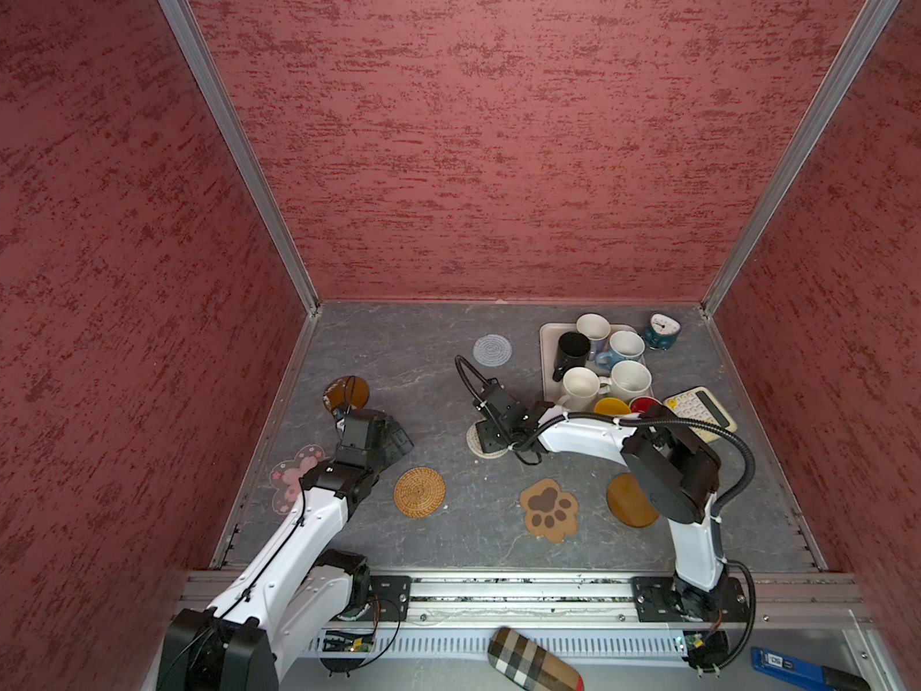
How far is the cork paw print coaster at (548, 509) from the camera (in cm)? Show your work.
Edges: (548, 478), (548, 540)
True span ≈ 12.2 cm
Span in the image = 540 - 478 = 62 px
Focal length ≈ 420 px
Distance = focal length * true span / span in the image = 420 * 12.2 / 62 = 82.6 cm
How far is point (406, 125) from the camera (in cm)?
86.9
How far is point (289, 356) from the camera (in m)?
1.182
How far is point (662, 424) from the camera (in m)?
0.566
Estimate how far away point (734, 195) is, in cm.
99.9
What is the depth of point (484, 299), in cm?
126.9
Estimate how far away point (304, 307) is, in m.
1.260
